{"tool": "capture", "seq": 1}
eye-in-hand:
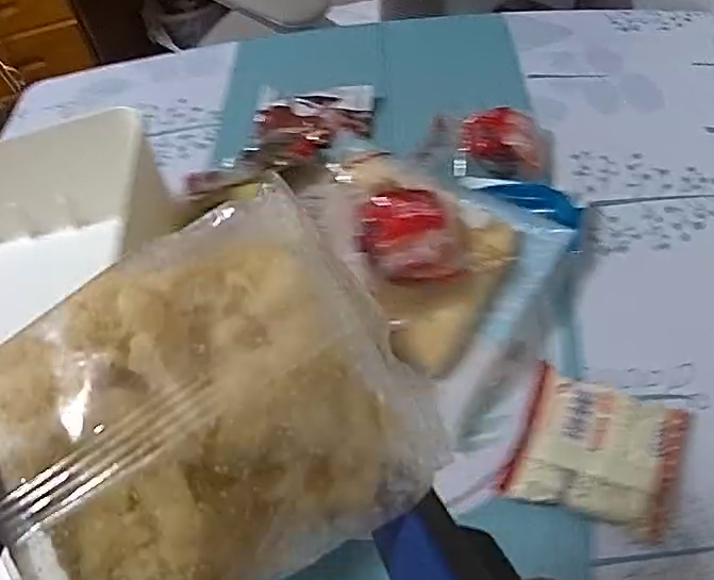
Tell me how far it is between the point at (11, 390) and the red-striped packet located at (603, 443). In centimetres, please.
I'd say 26.2 centimetres.
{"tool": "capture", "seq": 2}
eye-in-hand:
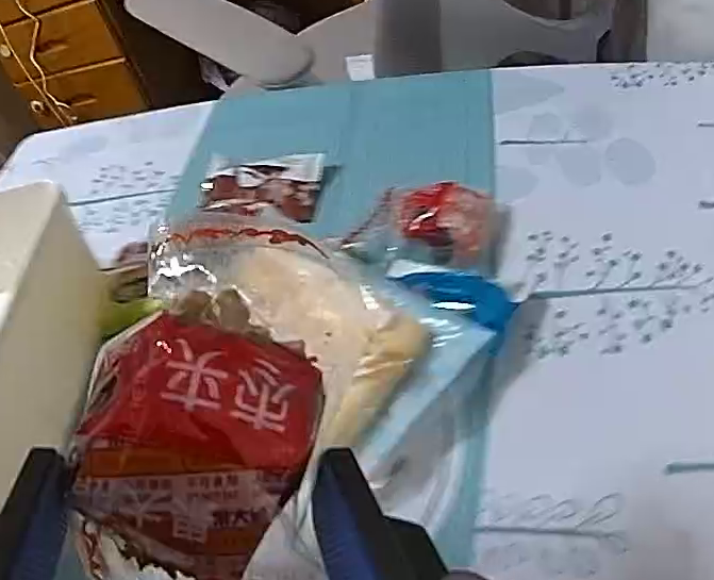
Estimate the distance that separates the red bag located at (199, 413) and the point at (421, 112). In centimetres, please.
39.2 centimetres or so.
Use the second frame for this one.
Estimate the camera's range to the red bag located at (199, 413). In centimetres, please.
10.9 centimetres, roughly.
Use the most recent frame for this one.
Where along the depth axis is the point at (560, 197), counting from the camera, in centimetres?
Roughly 38.5 centimetres.
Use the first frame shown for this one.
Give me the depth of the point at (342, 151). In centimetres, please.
Roughly 37.6 centimetres.
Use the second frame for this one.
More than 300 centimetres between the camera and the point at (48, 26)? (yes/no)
no
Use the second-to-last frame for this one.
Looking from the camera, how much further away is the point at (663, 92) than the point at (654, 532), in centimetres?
The point at (663, 92) is farther by 17.3 centimetres.
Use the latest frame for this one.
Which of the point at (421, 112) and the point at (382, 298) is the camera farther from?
The point at (421, 112) is more distant.
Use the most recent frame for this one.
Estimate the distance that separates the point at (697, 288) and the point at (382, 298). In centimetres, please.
About 17.8 centimetres, straight-line.
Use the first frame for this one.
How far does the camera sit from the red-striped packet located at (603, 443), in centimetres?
Its depth is about 28.5 centimetres.
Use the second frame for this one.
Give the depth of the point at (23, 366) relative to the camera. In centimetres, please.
29.4 centimetres from the camera.
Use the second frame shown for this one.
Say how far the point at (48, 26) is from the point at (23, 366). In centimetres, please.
Roughly 116.7 centimetres.
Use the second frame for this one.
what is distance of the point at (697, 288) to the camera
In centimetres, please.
The depth is 32.5 centimetres.
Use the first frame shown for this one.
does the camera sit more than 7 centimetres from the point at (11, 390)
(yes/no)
yes
